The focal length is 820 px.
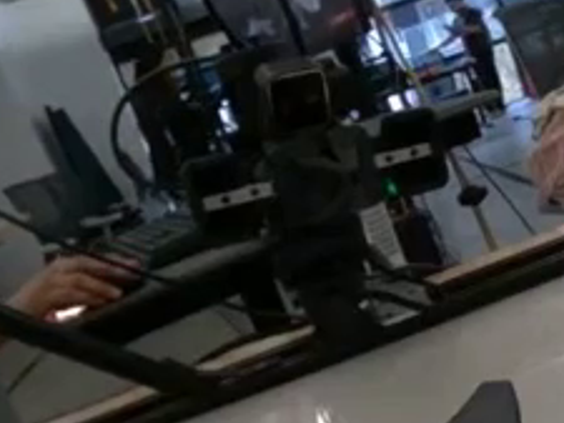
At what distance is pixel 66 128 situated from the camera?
410.3cm

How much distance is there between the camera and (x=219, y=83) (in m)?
0.69

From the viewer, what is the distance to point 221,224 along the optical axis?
603 mm

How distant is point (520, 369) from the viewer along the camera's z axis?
0.57m

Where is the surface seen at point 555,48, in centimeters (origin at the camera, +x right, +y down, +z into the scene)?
(89.3, -53.8, 259.0)

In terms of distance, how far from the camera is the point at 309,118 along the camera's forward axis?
62.8cm

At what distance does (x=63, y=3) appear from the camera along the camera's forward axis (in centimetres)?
441.5

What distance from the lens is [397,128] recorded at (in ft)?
2.05

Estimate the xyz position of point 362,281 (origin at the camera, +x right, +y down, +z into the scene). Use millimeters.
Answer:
(73, 63, 728)

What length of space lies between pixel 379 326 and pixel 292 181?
191mm

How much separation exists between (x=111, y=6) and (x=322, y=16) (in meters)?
3.44

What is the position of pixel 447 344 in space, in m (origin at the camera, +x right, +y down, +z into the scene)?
(0.138, 0.110, 0.662)

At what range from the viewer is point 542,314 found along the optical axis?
2.124ft

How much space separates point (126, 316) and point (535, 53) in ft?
6.54

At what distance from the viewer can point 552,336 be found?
1.958 ft
